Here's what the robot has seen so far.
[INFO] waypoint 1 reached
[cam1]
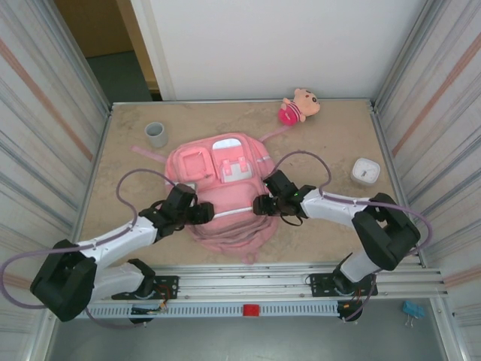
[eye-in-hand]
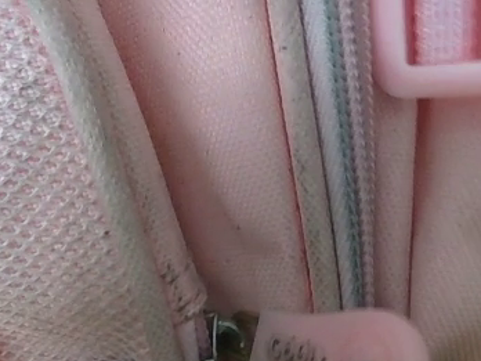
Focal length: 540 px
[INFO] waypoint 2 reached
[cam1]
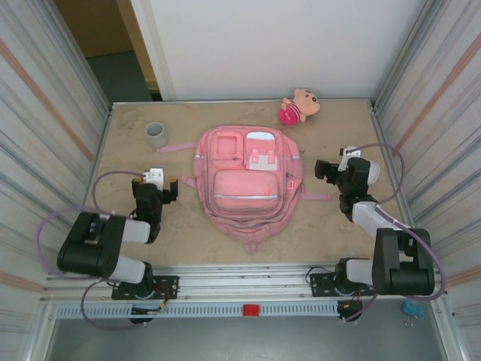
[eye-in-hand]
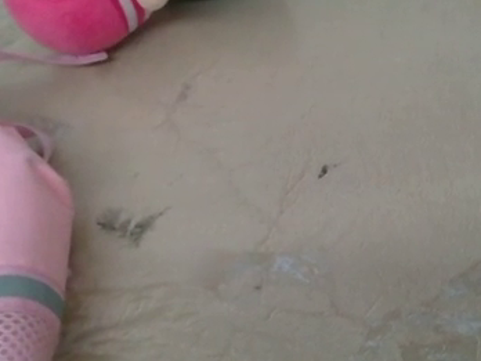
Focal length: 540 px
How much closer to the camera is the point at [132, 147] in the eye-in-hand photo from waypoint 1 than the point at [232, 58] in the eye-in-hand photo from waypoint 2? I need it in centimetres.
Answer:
24.3
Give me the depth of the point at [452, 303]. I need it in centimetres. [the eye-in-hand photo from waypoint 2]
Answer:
20.4
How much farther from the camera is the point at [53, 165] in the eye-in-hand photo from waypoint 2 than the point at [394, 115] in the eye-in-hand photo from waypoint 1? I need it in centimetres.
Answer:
21.5
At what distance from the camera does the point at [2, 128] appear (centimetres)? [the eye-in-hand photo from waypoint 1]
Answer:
7.6
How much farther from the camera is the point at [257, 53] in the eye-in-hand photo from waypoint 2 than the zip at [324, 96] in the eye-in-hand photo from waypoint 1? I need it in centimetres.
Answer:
25.0
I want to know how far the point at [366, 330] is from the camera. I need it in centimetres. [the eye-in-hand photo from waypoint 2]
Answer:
20.4
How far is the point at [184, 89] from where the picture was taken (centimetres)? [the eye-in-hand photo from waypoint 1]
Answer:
8.2
